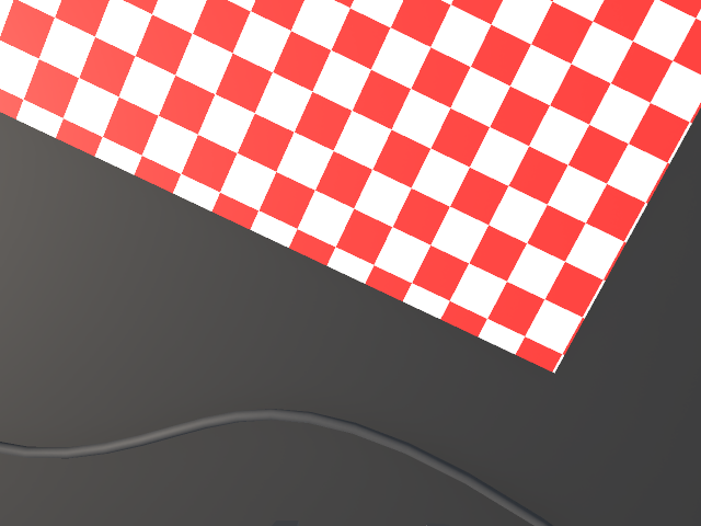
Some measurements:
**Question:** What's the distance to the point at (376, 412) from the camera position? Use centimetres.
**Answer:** 21.4 cm, roughly.

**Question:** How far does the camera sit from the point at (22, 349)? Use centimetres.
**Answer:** The depth is 21.2 cm.

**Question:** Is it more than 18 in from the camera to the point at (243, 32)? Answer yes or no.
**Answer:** No.

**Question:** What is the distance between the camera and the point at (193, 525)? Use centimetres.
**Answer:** It's roughly 22.1 cm from the lens.

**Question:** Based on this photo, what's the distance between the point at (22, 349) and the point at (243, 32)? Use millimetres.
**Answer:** Around 131 mm, point to point.

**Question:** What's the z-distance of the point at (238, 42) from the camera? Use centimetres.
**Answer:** About 19.5 cm.

